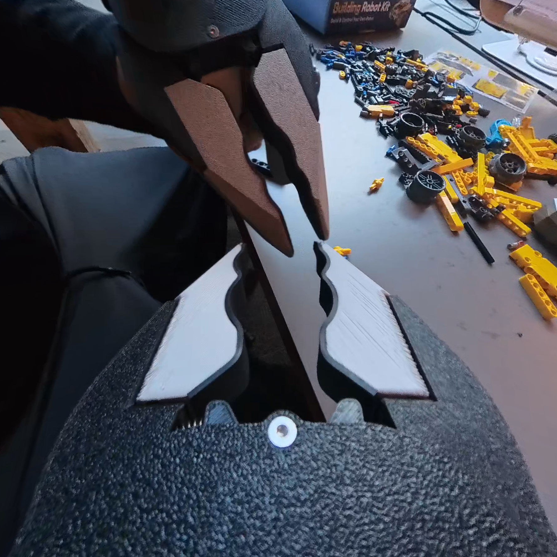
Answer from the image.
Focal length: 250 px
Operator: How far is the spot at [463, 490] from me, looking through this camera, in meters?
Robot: 0.044 meters.
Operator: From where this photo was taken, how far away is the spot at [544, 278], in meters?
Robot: 0.213 meters.
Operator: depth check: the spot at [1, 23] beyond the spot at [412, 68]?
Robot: No.
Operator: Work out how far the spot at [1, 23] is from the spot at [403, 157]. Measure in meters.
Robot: 0.359 meters.
